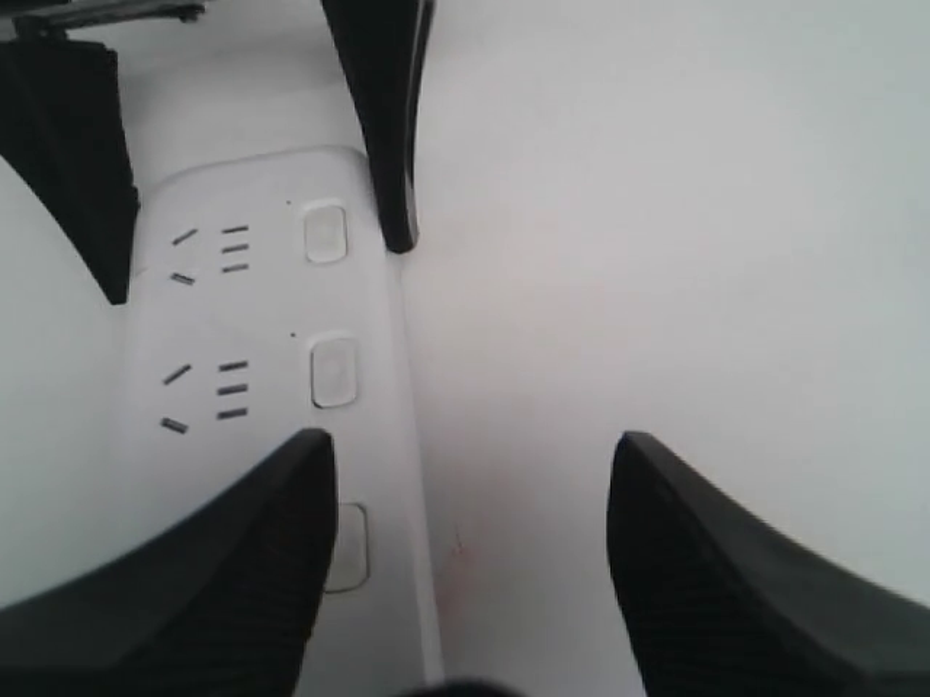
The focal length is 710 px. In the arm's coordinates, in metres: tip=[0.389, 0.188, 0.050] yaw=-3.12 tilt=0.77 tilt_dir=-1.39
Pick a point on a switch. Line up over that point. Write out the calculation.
Switch: at (324, 224)
Where the gripper would land: (501, 553)
Offset right in the image ≈ -0.046 m
Offset up in the image ≈ 0.084 m
Image right, in the arm's axes = (cos(yaw), sin(yaw)) = (cos(-3.12), sin(-3.12)) = (-1.000, -0.022)
Image up, in the arm's axes = (-sin(yaw), cos(yaw)) = (0.022, -1.000)
Move = offset right × image right + offset up × image up = -0.046 × (-1.000, -0.022) + 0.084 × (0.022, -1.000) = (0.048, -0.083) m
New position = tip + move = (0.389, 0.188) + (0.048, -0.083) = (0.437, 0.105) m
Distance to move = √(0.048² + (-0.083)²) = 0.096 m
Already lined up (within 0.02 m)? 0.096 ≥ 0.02, so no
